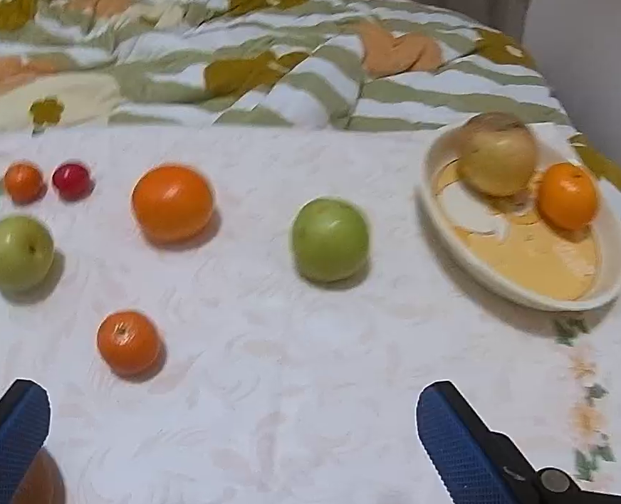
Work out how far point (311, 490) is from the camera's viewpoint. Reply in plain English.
From the viewpoint of this photo, point (311, 490) is 207 mm away.

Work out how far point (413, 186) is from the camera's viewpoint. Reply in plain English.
From the viewpoint of this photo, point (413, 186) is 359 mm away.

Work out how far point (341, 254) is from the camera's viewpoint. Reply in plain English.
From the viewpoint of this photo, point (341, 254) is 267 mm away.

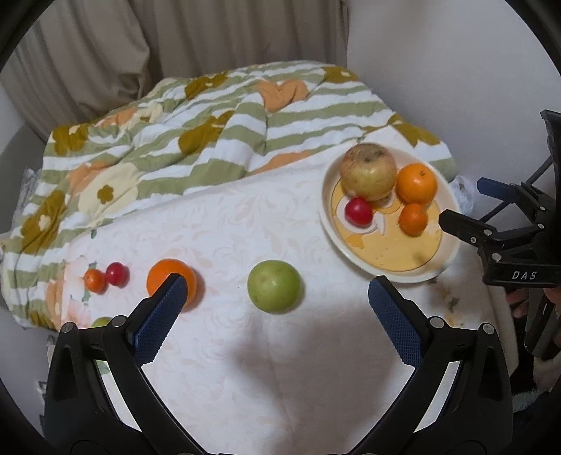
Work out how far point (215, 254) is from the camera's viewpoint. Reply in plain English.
From the viewpoint of this photo, point (215, 254) is 245 mm away.

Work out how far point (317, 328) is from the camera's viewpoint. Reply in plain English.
From the viewpoint of this photo, point (317, 328) is 195 mm away.

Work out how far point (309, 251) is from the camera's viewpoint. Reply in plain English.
From the viewpoint of this photo, point (309, 251) is 241 mm away.

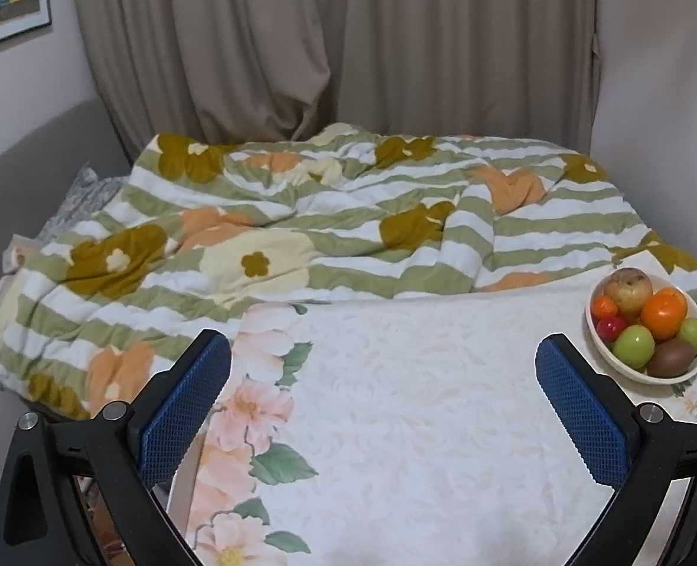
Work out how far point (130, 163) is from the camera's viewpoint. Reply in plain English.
From the viewpoint of this photo, point (130, 163) is 1434 mm away.

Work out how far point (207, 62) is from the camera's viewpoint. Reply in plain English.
From the viewpoint of this photo, point (207, 62) is 1124 mm away.

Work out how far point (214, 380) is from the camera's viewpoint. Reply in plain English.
From the viewpoint of this photo, point (214, 380) is 106 mm away.

